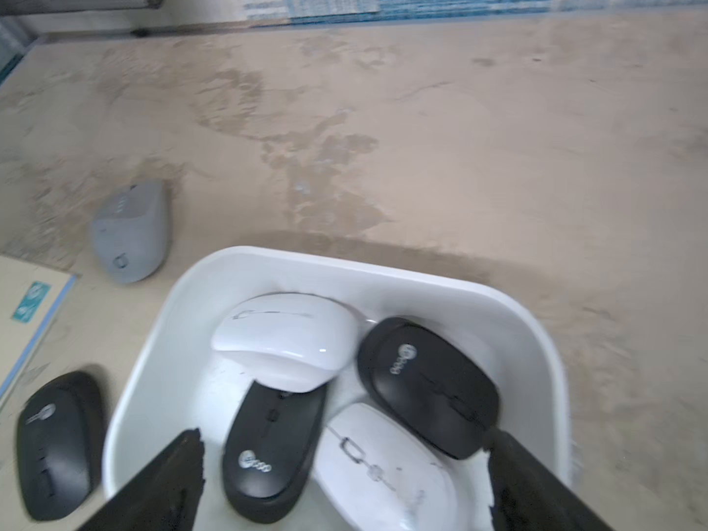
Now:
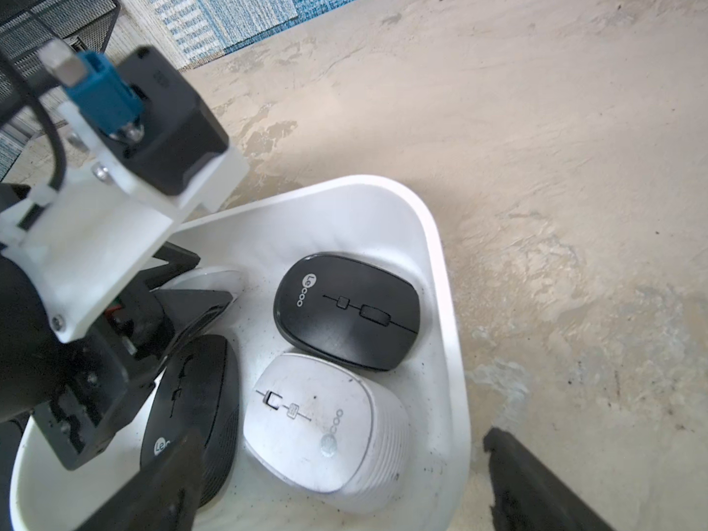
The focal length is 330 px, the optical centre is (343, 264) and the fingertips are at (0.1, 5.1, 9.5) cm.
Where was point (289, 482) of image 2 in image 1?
out of view
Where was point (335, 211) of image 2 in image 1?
[444, 300]
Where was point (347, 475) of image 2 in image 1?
out of view
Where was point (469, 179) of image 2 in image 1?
[550, 261]
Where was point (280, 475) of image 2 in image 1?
[351, 522]
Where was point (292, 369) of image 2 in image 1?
[374, 427]
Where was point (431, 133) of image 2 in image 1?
[517, 203]
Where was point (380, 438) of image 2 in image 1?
[454, 528]
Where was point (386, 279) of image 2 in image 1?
[476, 375]
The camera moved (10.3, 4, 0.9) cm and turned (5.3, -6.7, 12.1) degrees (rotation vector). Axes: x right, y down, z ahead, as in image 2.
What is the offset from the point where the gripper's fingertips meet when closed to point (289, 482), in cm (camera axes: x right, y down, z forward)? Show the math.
Match in image 1: out of view, so can't triangulate
Depth by eye ~ 16.4 cm
Right of the camera ~ -2.7 cm
Down from the camera ~ 10.1 cm
From the fingertips = (right, down, depth) - fingertips = (-2.7, 10.1, 16.4) - (0.1, 5.1, 9.5) = (-2.8, 5.0, 6.9) cm
Between the fingers? no
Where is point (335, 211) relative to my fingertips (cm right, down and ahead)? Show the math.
Match in image 1: (444, 300)
Lens distortion: small
Corrected for the turn = (444, 300) rotated by (-5.3, 6.7, -12.1) degrees = (498, 306)
Disparity in x = 498 - 335 = 163 px
Pixels from centre = 498 - 343 = 155 px
Depth = (focal length * move right - pixels from centre * move ahead) / disparity = (330 * 10.3 - 155 * 0.9) / 163 = (3399 - 139.5) / 163 = 3259.5 / 163 = 20.0 cm
Right of the camera ~ -0.5 cm
Down from the camera ~ -3.0 cm
From the fingertips = (right, down, depth) - fingertips = (-0.5, -3.0, 20.0) - (0.1, 5.1, 9.5) = (-0.6, -8.1, 10.5) cm
Between the fingers? no
